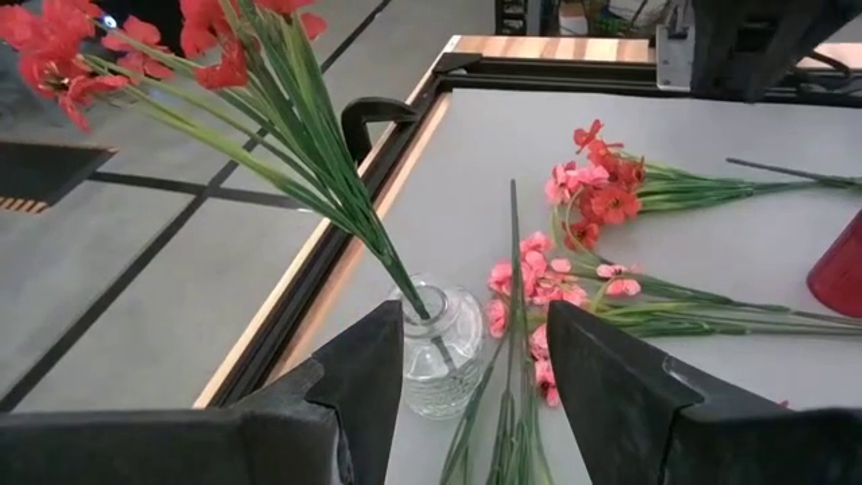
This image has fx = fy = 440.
Assuming the axes x right, y down, z forward, what is the location of the pink flower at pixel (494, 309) in centimetres relative to the camera?
(4.8, 5.0, 35.3)
Suppose the fingertips of the gripper sit at the origin. Along the camera axes, x right, y down, z forward, where is the red vase, in centimetres?
(28.4, -0.1, 20.6)
